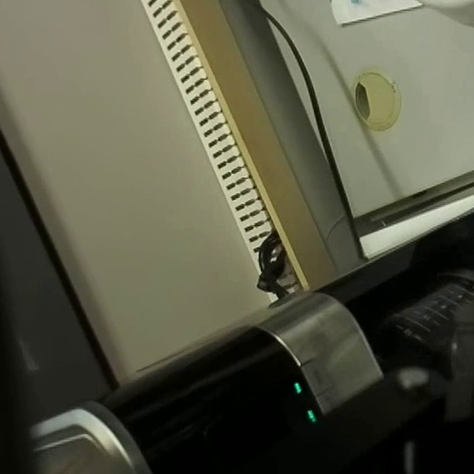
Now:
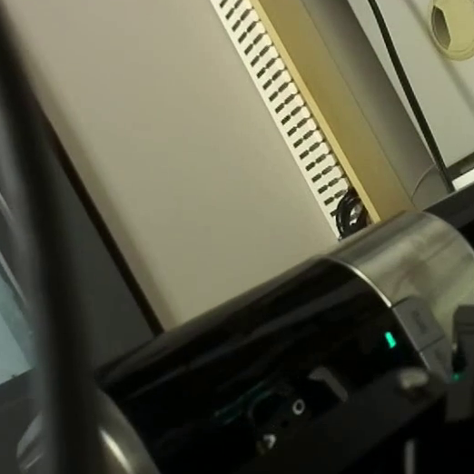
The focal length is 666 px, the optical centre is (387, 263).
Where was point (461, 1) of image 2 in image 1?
[381, 83]
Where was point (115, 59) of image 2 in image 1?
[73, 101]
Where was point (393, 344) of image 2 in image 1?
[299, 391]
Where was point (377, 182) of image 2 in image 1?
[296, 226]
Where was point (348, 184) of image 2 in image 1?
[271, 227]
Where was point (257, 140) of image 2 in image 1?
[194, 181]
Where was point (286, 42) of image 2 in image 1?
[227, 100]
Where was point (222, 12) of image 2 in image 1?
[172, 65]
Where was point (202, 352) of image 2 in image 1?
[171, 390]
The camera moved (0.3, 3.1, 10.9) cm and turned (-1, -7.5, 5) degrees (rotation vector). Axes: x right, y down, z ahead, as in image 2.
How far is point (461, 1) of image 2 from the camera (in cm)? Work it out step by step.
Match in image 1: (381, 83)
Lens distortion: small
With the camera's turn undone = (381, 83) rotated by (1, 7.5, -5) degrees = (452, 67)
Disparity in y = 67 - 1 = 66 px
Pixels from centre = 67 - 263 = -196 px
Depth = (focal length · move down - pixels from centre · move ahead) / disparity = (666 · 3.1 - (-196) · 10.9) / 66 = (2064.6 - (-2136.4)) / 66 = 4201 / 66 = 63.7 cm
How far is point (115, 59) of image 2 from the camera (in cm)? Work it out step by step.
Match in image 1: (73, 101)
Lens distortion: small
With the camera's turn undone = (73, 101) rotated by (1, 7.5, -5) degrees = (160, 120)
Disparity in y = 120 - 59 = 61 px
Pixels from centre = 120 - 263 = -143 px
Depth = (focal length · move down - pixels from centre · move ahead) / disparity = (666 · 3.1 - (-143) · 10.9) / 61 = (2064.6 - (-1558.7)) / 61 = 3623.3 / 61 = 59.4 cm
